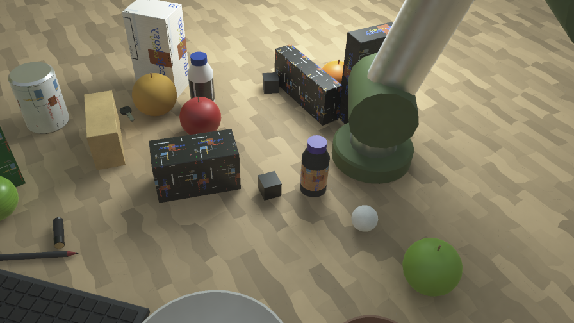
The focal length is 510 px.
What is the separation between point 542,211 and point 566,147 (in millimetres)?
191

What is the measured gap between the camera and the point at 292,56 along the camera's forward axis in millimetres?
992

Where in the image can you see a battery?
(58, 232)

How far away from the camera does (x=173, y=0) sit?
132.9cm

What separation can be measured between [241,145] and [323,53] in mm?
366

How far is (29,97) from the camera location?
860mm

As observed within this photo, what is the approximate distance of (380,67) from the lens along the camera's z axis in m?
0.75

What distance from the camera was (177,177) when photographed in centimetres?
77.8

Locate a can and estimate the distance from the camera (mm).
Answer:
(39,97), 865 mm

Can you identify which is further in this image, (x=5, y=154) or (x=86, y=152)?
(x=86, y=152)

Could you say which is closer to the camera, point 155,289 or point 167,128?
point 155,289

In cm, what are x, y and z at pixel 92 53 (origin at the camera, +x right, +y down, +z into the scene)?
(-43.1, -24.0, 112.6)

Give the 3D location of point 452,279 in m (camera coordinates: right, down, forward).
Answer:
(0.213, 0.151, 0.651)

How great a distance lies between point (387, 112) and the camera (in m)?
0.76

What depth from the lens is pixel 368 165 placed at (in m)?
0.83

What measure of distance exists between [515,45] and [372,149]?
0.61m

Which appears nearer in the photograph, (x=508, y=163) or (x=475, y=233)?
(x=475, y=233)

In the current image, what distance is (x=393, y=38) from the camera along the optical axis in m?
0.72

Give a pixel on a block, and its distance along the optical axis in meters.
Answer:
[269, 185], 0.800 meters

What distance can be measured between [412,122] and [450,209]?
0.16m
